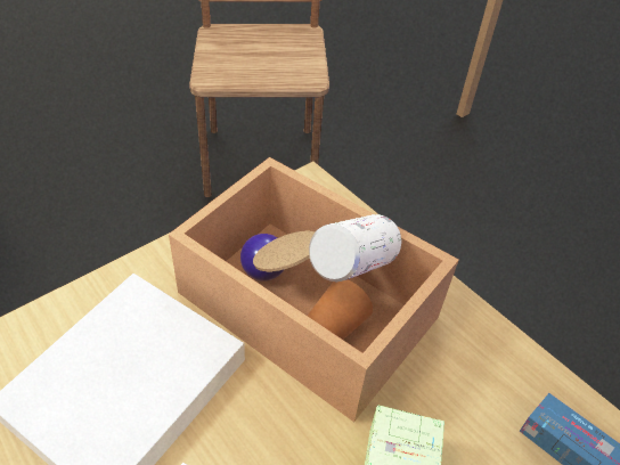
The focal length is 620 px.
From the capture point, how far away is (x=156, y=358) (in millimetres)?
734

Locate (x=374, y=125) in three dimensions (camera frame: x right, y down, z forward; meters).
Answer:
(0.262, -0.437, 2.566)

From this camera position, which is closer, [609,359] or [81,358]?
[81,358]

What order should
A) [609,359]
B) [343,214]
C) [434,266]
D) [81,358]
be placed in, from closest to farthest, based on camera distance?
[81,358] → [434,266] → [343,214] → [609,359]

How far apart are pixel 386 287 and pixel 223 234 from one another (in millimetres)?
238

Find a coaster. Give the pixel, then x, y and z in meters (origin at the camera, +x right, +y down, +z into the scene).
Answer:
(284, 252), at (-0.033, 0.026, 0.790)

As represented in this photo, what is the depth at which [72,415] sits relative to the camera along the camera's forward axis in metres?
0.68

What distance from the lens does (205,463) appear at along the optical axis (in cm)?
69.2

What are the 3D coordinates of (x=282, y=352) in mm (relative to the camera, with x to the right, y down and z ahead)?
(-34, 148, 756)

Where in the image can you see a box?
(117, 389)

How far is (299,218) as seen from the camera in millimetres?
899

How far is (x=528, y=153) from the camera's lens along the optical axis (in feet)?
8.16

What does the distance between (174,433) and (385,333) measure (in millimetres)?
267

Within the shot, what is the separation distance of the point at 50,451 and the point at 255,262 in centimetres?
32.5

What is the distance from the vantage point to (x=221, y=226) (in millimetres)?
839

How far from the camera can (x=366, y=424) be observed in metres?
0.74

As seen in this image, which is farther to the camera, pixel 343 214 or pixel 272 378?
pixel 343 214

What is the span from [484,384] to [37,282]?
156.7 centimetres

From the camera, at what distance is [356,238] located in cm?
68.9

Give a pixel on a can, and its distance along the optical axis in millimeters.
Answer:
(353,246), 685 millimeters
